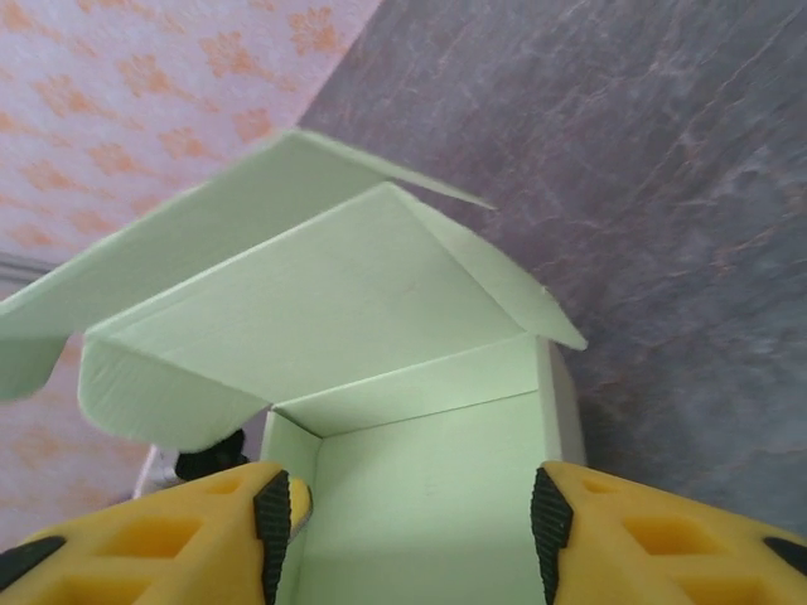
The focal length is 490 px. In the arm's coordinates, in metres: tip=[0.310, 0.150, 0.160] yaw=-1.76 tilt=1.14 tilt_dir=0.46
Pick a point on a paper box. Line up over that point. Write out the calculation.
Paper box: at (295, 286)
Going straight down, the gripper lands at: (728, 480)
Error right in the picture ≈ -0.064 m
Error up in the picture ≈ 0.061 m
Picture right, in the arm's axes = (cos(yaw), sin(yaw)) = (cos(-1.76), sin(-1.76)) = (-0.188, -0.982)
Picture up, in the arm's axes = (-sin(yaw), cos(yaw)) = (0.982, -0.188)
Move = error right × picture right + error up × picture up = -0.064 × (-0.188, -0.982) + 0.061 × (0.982, -0.188) = (0.072, 0.051) m
Goal = tip + move = (0.310, 0.150) + (0.072, 0.051) = (0.382, 0.201) m
Length of the move = √(0.072² + 0.051²) = 0.088 m
Lined up before the move (within 0.02 m)? 0.088 ≥ 0.02, so no
